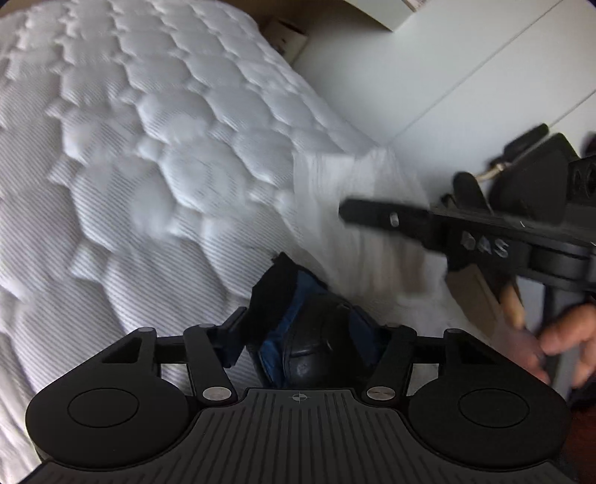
[request] Work out how far the surface at (206, 154) is from the camera's viewpoint. Roughly is fine.
[reply] 20 centimeters
[request] At what distance from the camera does the surface at (462, 66) appear? Roughly is fine.
[reply] 81 centimeters
[request] how far away is the surface at (206, 154) from the surface at (469, 163)
Roughly is fine.
[reply] 112 centimeters
[request] how far apart the surface at (228, 86) and the surface at (462, 66)
Roughly is fine.
[reply] 109 centimeters
